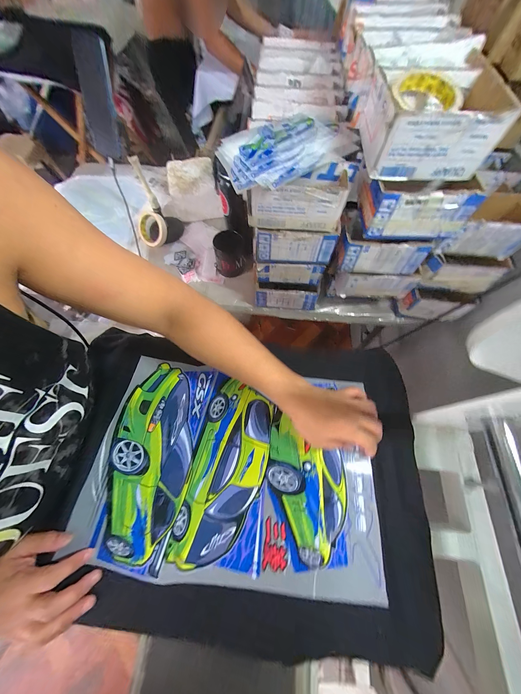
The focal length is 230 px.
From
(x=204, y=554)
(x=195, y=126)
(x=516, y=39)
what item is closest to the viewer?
(x=204, y=554)

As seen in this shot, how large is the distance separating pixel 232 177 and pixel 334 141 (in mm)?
191

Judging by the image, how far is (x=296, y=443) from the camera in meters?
0.37

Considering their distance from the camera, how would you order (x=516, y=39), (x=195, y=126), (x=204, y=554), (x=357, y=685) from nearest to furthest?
(x=204, y=554), (x=516, y=39), (x=357, y=685), (x=195, y=126)

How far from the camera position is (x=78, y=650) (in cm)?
93.3

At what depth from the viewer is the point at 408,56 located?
1.167 feet

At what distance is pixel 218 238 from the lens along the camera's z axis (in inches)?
23.69

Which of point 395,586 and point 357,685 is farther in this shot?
point 357,685

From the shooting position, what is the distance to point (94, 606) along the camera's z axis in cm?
29.2

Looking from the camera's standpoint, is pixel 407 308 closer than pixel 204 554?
No

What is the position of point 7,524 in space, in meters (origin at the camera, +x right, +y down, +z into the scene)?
(-0.271, 0.191, 0.247)

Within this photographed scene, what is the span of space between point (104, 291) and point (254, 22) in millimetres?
1367

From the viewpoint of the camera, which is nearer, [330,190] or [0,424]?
[0,424]

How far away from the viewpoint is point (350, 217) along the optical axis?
1.543 ft

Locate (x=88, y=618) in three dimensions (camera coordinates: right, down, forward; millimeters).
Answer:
(-213, 337, 285)

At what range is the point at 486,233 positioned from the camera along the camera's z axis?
432 millimetres

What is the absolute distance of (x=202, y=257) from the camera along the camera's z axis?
2.369ft

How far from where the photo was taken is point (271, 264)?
50.0cm

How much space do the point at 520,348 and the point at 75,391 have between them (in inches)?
18.46

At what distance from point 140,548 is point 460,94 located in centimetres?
74.6

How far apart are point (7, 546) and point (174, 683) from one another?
366 millimetres

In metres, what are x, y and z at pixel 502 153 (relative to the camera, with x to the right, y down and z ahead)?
(0.519, -0.415, 0.493)

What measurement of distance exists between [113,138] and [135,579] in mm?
786
